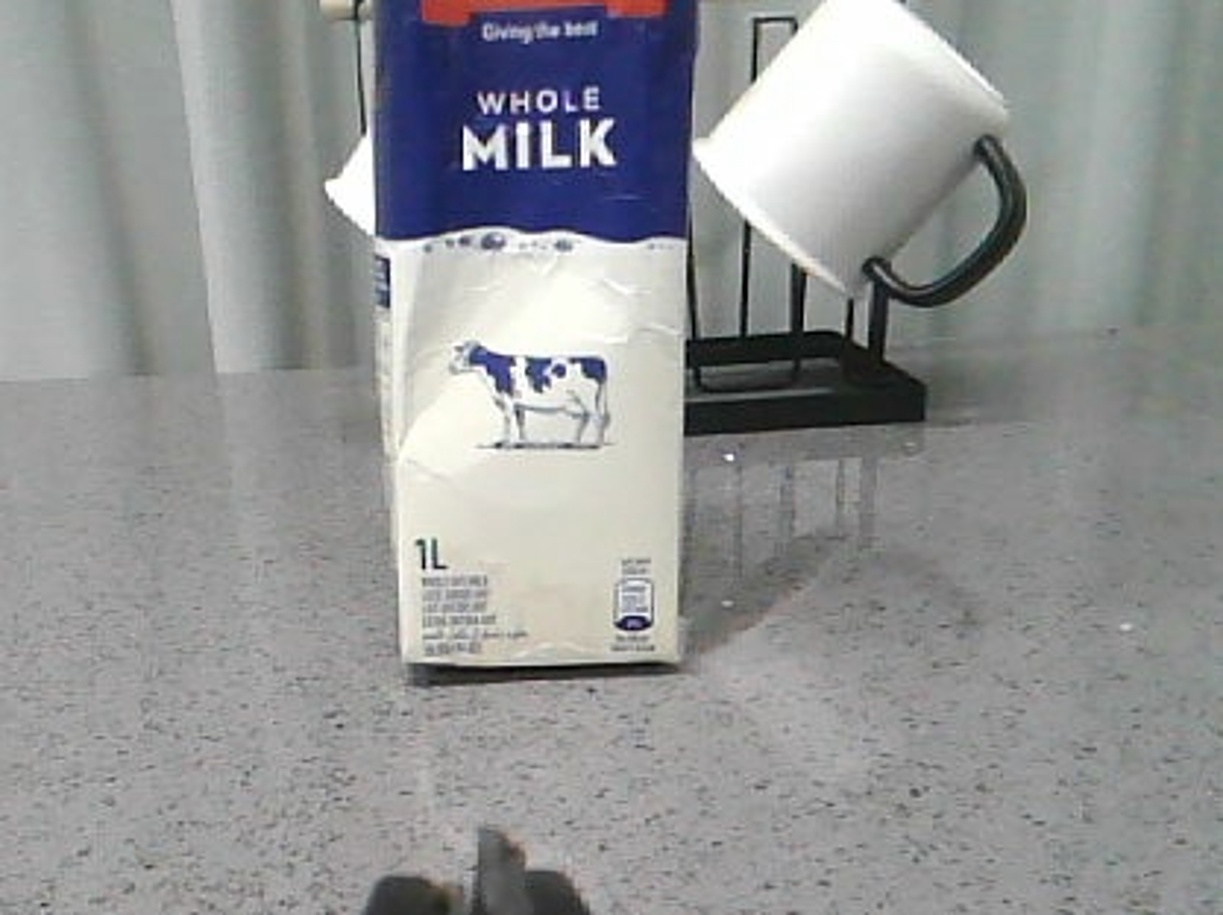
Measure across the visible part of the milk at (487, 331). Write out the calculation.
Real size ≈ 7.3 cm
Opposite edges: (379, 331), (681, 331)
Size in the image = 681 - 379 = 302 px
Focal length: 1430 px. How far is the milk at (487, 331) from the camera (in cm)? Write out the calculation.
Distance from the camera = focal length × real size / size in the image = 1430 × 7.3 / 302 = 34.6 cm
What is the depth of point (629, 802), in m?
0.32
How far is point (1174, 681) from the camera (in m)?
0.36
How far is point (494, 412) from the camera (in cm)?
35.1
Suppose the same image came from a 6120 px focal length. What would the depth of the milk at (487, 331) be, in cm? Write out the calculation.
Distance from the camera = focal length × real size / size in the image = 6120 × 7.3 / 302 = 147.9 cm
